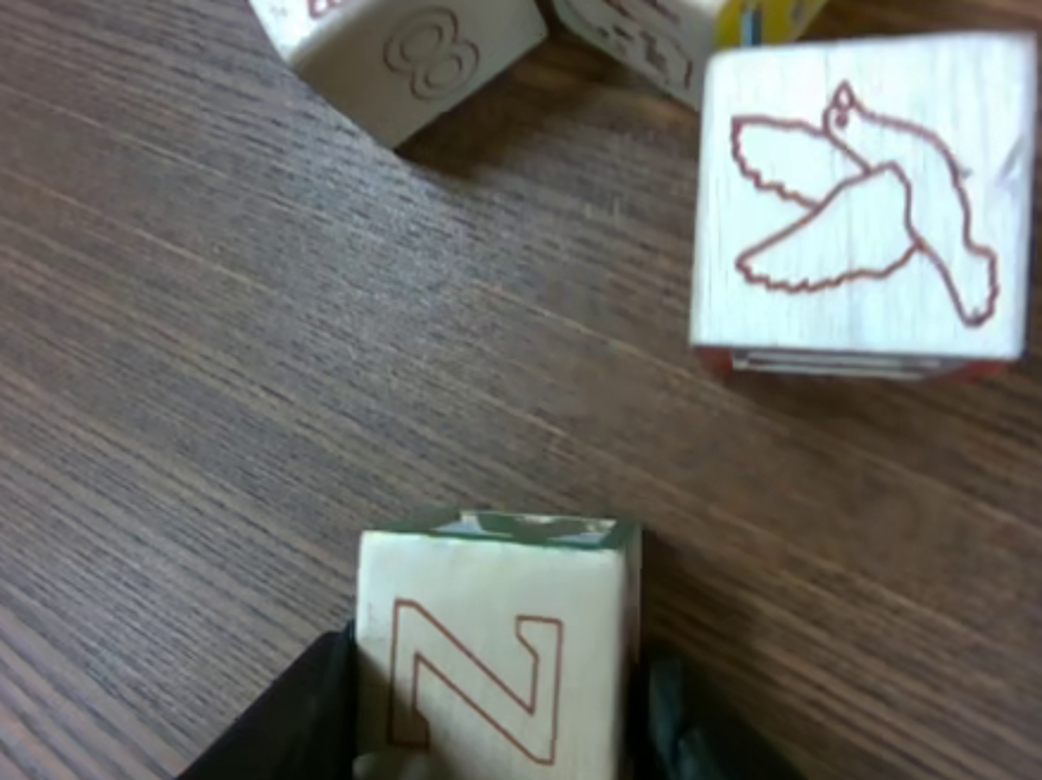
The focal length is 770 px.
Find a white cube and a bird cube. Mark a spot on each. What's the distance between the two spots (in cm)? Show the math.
White cube: pixel (496, 593), depth ~ 8.4 cm
Bird cube: pixel (867, 141), depth ~ 7.3 cm
Gap in the image plane ~ 5.8 cm
Depth gap = 8.4 - 7.3 = 1.1 cm
Straight-line distance = sqrt(gap in the image plane**2 + depth gap**2) = sqrt(5.8**2 + 1.1**2) = 5.9 cm
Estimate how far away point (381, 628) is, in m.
0.086
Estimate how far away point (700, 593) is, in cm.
10.4
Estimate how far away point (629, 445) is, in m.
0.108
